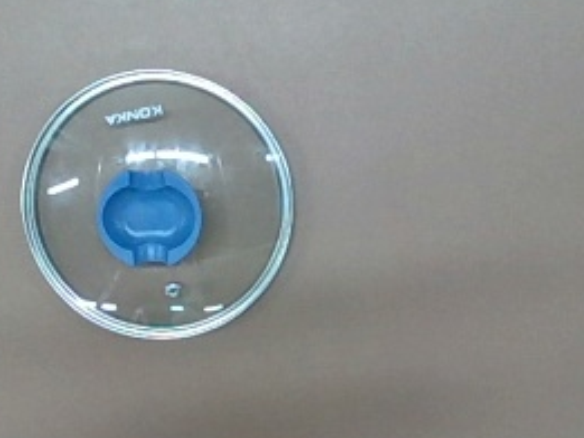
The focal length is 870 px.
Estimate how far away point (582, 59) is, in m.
0.53
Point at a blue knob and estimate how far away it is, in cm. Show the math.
Position in the image: (151, 213)
Endpoints: (99, 217), (202, 217)
Size in the image = 202 - 99 = 103 px
Real size ≈ 6.0 cm
Distance = focal length * real size / size in the image = 870 * 6.0 / 103 = 50.7 cm
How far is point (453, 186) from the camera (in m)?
0.55
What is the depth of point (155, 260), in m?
0.51
